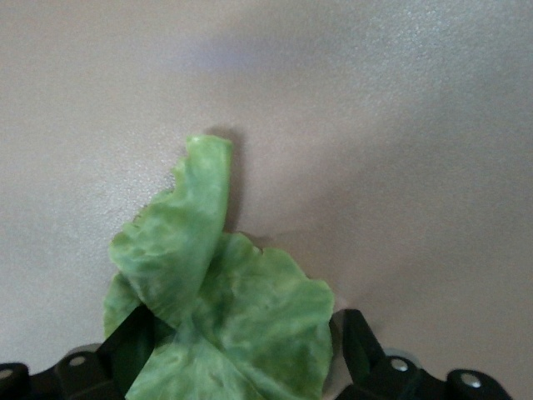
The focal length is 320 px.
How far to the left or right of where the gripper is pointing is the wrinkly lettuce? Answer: Left 0.1 cm
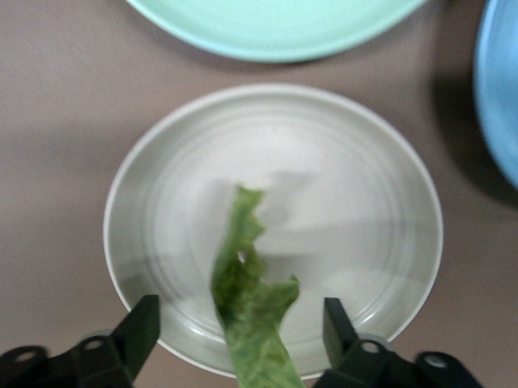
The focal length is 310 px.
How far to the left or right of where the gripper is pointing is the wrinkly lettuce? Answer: Right 0.5 cm
